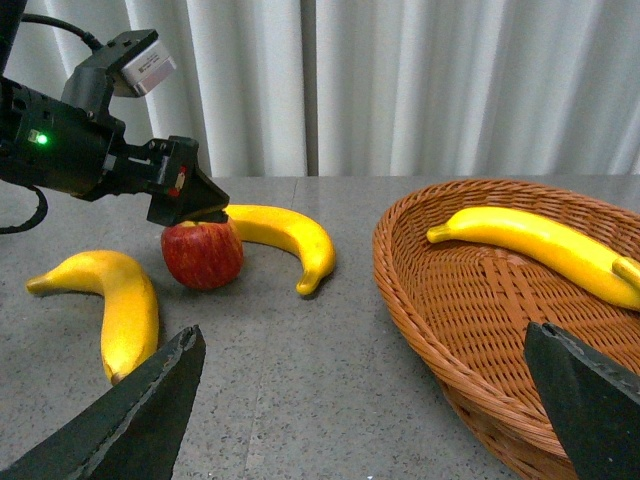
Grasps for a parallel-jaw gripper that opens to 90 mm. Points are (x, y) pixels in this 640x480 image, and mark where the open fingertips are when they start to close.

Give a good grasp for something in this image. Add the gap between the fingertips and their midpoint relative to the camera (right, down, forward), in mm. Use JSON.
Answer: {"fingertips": [[100, 327], [163, 294]], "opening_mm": 58, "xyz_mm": [-161, 56, 342]}

